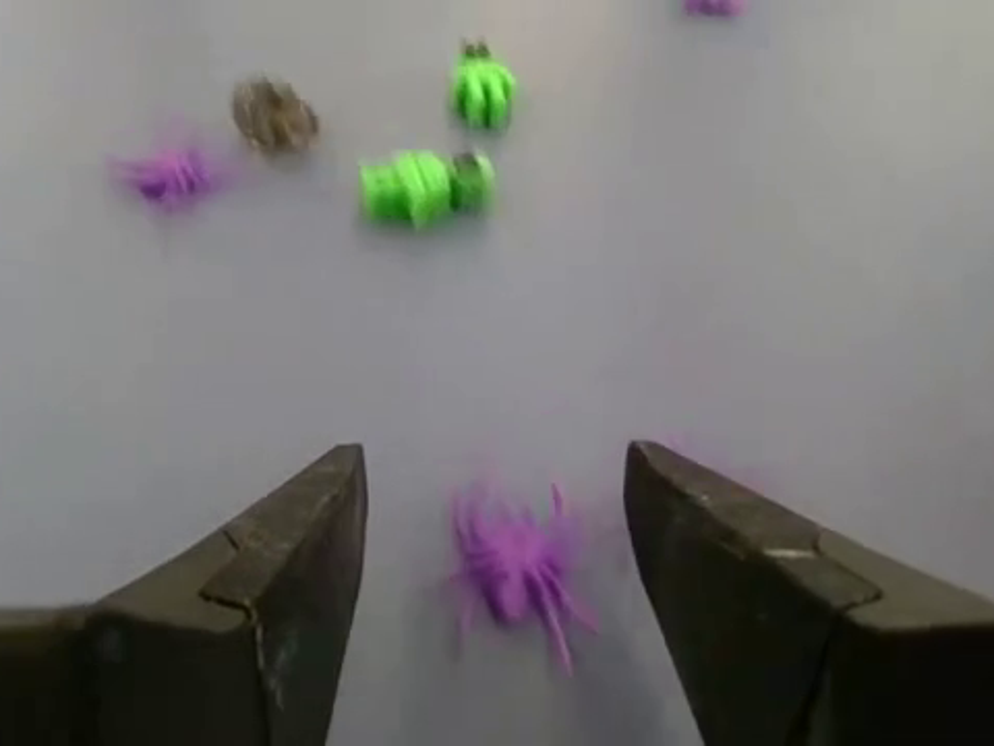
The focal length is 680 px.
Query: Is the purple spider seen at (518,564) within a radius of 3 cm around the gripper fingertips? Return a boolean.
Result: True
